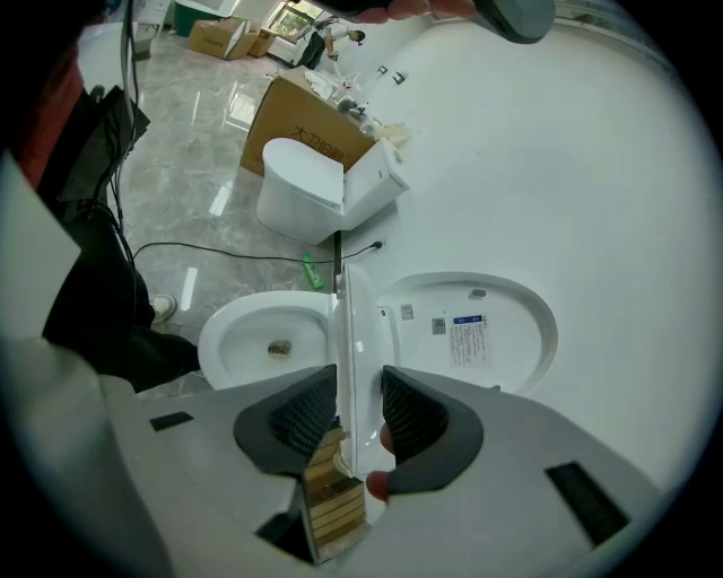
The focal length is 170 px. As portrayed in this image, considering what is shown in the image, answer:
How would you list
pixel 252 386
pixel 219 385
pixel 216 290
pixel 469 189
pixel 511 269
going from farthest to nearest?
pixel 216 290 > pixel 469 189 > pixel 511 269 > pixel 219 385 > pixel 252 386

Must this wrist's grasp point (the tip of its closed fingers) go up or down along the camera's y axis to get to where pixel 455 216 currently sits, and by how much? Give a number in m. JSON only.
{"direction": "up", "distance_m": 0.330}

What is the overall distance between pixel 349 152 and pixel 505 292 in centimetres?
110.2

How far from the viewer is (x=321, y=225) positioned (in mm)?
919

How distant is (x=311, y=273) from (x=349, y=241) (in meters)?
0.341

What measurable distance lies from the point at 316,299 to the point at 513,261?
2.099 feet

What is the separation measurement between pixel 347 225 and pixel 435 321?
0.696 meters

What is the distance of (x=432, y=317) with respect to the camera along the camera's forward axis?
1.613 ft

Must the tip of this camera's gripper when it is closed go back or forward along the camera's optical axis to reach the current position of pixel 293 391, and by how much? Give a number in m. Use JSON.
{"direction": "back", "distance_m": 0.033}

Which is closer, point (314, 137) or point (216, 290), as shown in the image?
point (216, 290)

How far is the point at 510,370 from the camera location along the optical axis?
32.5cm

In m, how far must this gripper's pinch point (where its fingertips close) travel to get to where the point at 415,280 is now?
0.436

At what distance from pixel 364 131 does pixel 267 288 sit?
3.411ft

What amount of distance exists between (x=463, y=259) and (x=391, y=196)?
16.83 inches

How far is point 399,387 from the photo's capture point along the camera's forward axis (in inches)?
3.62

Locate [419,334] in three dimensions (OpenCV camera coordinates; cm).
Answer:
(18.2, 15.2, 50.2)

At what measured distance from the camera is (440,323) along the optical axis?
1.555ft

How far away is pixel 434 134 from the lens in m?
0.741

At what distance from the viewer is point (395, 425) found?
3.55 inches

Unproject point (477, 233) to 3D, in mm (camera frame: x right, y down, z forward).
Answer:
(414, -187, 524)

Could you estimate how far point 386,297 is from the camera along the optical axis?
58.2 cm

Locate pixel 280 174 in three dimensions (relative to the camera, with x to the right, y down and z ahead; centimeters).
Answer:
(-33.5, -46.5, 59.9)

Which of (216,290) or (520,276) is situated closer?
(520,276)

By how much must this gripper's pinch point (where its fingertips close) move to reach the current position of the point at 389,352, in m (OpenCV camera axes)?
(0.101, 0.171, 0.435)

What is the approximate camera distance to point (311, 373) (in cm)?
9.7

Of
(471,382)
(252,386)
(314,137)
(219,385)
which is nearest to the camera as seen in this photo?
(252,386)

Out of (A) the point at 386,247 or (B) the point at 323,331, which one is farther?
(A) the point at 386,247
